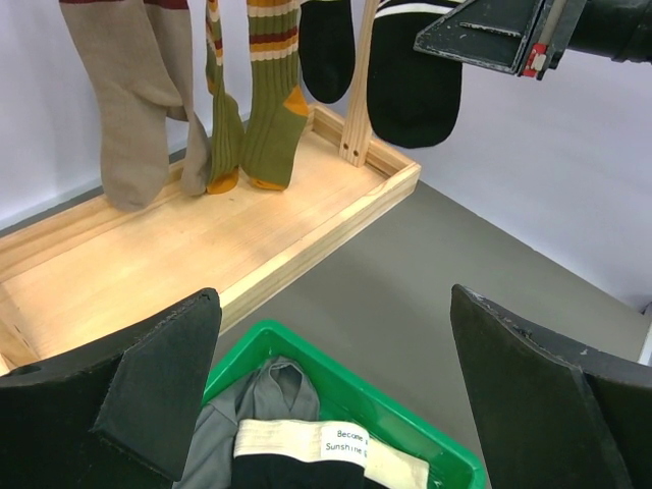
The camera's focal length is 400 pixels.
Filling the blank in 'the black sock near <413, 86> is to the ___ of the olive striped sock near <279, 107>', which word makes it true, left or right?
right
In the camera view, does sliding the tan sock near <112, 33> toward the olive striped sock near <279, 107> mean moving it left or right?
right
Suppose a person claims the olive striped sock near <279, 107> is farther from the lens than the black sock near <413, 86>. Is that person right or wrong?
right
If this were one lens of a stereo pair, which would show the smaller disparity between left and right images: the olive striped sock near <279, 107> or the black sock near <413, 86>?
the olive striped sock
If I put my fingers on the left side of the tan sock near <112, 33>, from the camera's view, are they between the tan sock near <112, 33> and the black sock near <413, 86>?
no
Treating the picture as a map oriented with south at the top, which is further south: the tan sock near <112, 33> or the olive striped sock near <279, 107>?
the tan sock
